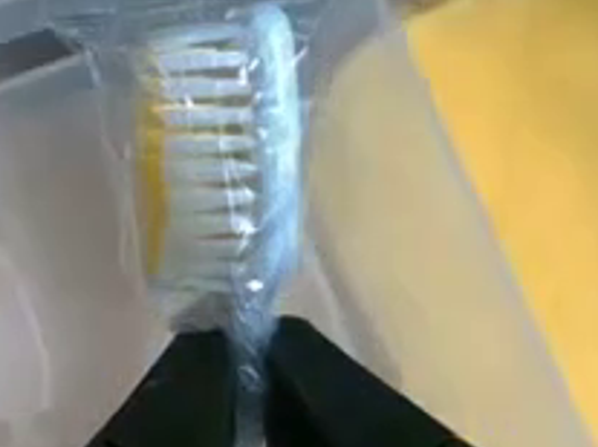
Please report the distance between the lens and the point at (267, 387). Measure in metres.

approximately 0.092 m

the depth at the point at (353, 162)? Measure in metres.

approximately 0.238 m

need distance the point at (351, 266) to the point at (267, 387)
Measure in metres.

approximately 0.143 m

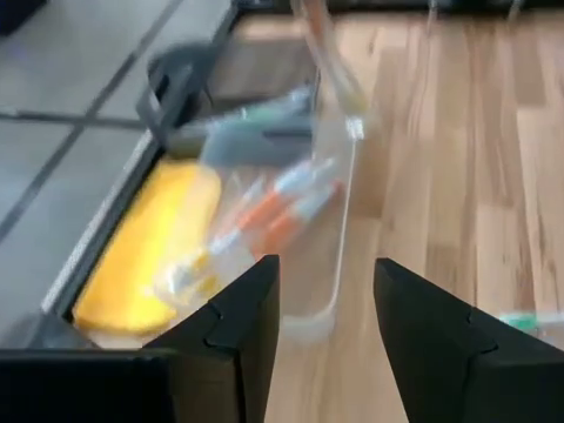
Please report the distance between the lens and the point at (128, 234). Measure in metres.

approximately 0.404 m

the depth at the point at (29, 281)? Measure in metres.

approximately 1.571 m

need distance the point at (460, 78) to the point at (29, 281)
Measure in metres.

approximately 1.726 m

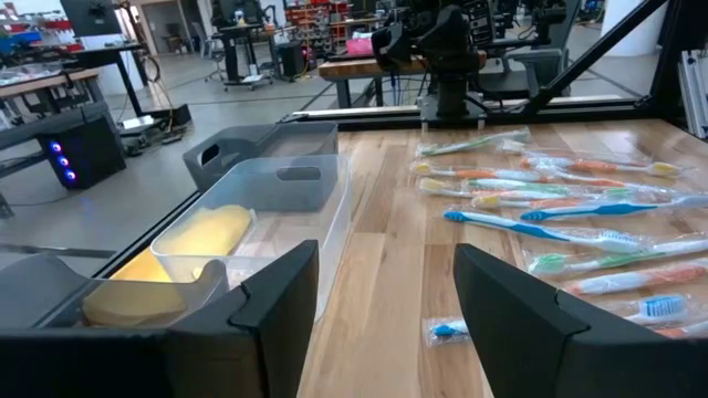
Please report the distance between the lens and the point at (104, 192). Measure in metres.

approximately 2.879 m

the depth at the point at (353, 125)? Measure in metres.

approximately 0.769 m

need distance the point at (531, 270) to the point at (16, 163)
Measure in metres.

approximately 4.012 m

